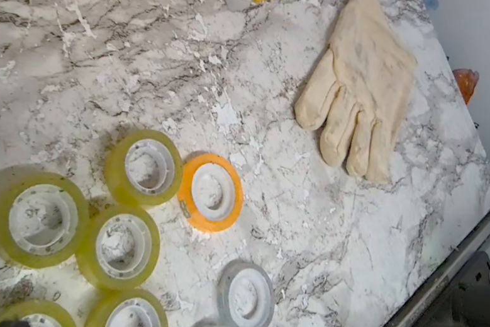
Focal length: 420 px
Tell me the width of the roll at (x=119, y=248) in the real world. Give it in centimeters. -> Somewhere near 4.5 cm.
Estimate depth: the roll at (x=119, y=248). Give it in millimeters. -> The camera is 261 mm from the roll at (x=119, y=248).
